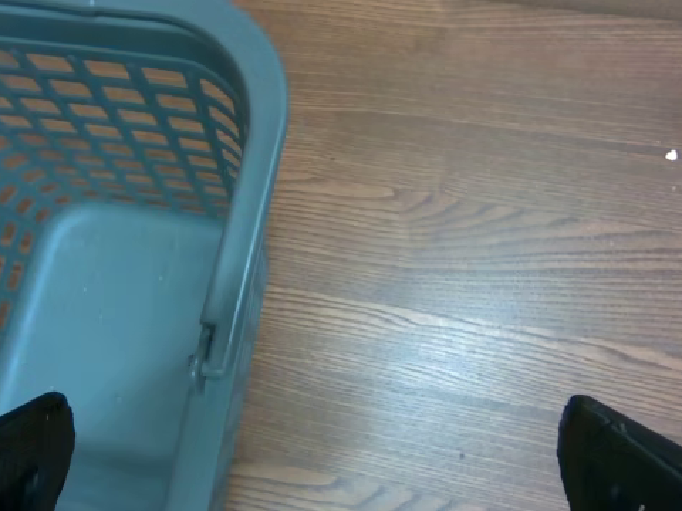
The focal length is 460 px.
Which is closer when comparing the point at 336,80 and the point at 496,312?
the point at 496,312

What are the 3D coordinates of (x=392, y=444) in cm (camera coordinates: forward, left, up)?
(42.2, -4.6, -17.2)

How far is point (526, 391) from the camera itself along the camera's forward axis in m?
0.435

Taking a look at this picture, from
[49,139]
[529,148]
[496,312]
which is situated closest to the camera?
[49,139]

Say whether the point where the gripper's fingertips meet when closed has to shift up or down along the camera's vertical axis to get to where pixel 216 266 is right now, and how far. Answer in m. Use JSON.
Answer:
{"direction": "up", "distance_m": 0.030}

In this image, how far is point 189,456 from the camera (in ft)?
0.555

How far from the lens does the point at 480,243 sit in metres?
0.472

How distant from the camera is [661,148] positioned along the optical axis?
0.500 m

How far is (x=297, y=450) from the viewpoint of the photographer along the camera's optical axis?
0.419m

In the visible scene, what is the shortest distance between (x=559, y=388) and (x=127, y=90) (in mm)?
432

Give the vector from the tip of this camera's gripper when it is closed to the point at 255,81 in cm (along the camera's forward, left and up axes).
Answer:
(10.6, 3.1, 11.1)

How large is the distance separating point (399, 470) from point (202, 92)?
35.2 centimetres

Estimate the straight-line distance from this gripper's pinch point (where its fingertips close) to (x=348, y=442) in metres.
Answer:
0.355

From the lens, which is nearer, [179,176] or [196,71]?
[196,71]

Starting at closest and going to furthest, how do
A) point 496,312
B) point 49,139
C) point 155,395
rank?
point 49,139
point 155,395
point 496,312

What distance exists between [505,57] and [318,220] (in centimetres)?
28.4

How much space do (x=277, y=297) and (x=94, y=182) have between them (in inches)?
7.95

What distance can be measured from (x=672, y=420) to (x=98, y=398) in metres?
0.526

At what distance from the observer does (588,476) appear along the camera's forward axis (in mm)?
83

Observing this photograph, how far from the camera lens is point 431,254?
1.537 feet

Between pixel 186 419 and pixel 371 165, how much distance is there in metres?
0.370

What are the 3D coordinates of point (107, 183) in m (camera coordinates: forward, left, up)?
(0.409, 0.215, 0.066)

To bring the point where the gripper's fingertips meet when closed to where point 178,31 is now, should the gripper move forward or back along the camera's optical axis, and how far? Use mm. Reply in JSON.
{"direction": "forward", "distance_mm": 119}

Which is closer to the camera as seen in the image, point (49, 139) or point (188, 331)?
point (49, 139)

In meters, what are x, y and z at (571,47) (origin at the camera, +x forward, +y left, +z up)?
(0.533, -0.258, 0.234)

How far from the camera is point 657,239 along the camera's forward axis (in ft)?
1.555

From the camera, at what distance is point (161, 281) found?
1.469 feet
